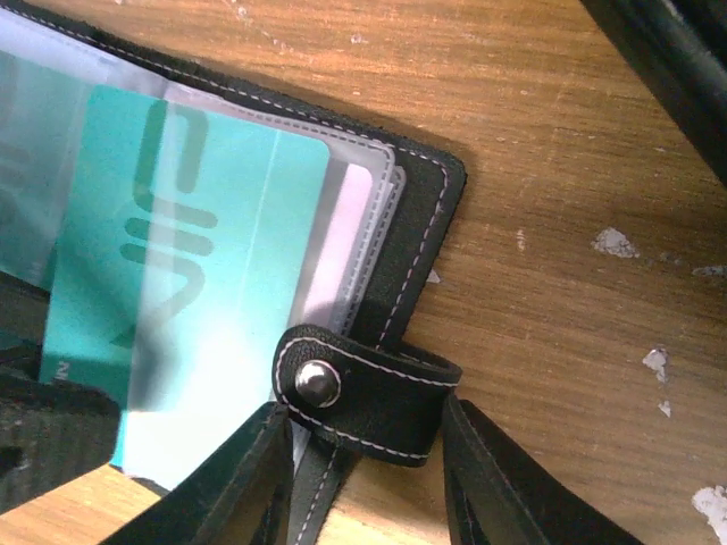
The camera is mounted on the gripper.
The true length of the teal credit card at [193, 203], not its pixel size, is 8.5 cm.
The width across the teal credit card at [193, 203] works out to 5.4 cm.
